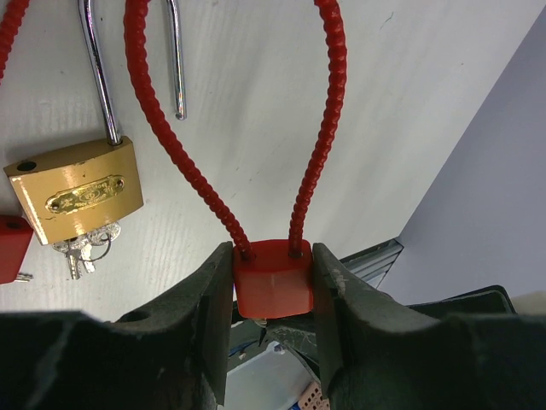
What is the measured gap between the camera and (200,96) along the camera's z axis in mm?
198

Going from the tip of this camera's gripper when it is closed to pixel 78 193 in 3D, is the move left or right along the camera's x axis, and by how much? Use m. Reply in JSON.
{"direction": "left", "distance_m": 0.098}

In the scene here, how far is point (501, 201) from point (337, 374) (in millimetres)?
633

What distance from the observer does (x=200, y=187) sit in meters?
0.111

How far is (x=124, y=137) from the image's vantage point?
17.7cm

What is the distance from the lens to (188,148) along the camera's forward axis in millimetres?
214

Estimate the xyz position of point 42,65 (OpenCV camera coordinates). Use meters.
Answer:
(-0.100, -0.059, 0.140)

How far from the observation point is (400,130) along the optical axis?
40.1cm

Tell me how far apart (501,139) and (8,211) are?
0.673 m

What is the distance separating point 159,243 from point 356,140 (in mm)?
218

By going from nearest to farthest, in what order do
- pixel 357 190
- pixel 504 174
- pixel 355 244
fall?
pixel 357 190
pixel 355 244
pixel 504 174

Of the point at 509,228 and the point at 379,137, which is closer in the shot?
the point at 379,137

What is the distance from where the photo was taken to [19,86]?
13.9 centimetres

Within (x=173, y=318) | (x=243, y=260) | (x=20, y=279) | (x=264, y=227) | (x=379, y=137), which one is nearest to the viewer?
(x=173, y=318)

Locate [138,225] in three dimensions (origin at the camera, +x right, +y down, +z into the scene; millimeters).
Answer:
(-94, 15, 224)

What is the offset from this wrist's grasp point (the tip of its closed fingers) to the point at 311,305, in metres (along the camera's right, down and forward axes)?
(0.016, 0.023, -0.010)

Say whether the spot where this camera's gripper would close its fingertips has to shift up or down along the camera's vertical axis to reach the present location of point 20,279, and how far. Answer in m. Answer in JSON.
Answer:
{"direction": "down", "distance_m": 0.024}

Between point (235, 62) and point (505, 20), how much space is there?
0.401 m

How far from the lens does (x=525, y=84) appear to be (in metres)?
0.538

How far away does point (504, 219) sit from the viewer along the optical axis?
23.00 inches

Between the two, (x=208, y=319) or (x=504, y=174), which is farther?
(x=504, y=174)

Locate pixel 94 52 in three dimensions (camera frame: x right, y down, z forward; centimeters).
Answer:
(-8.0, -6.6, 14.3)

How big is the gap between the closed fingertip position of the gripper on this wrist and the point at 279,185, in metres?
0.159

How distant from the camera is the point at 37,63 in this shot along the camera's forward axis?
0.454ft

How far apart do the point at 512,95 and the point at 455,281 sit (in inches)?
13.99

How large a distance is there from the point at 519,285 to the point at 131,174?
0.664 metres

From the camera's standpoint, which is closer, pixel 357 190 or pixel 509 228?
pixel 357 190
